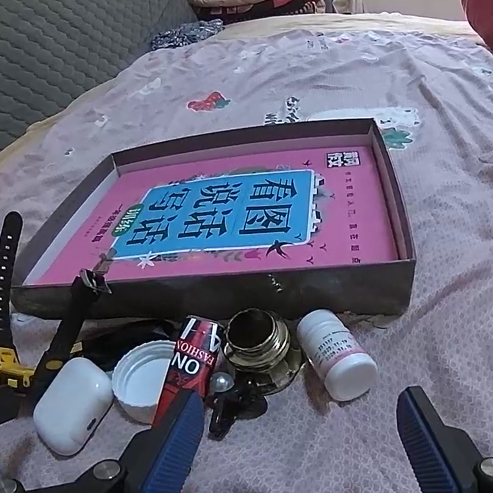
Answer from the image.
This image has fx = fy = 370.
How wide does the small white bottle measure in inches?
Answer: 1.0
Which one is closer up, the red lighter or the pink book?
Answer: red lighter
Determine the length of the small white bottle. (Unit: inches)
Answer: 2.1
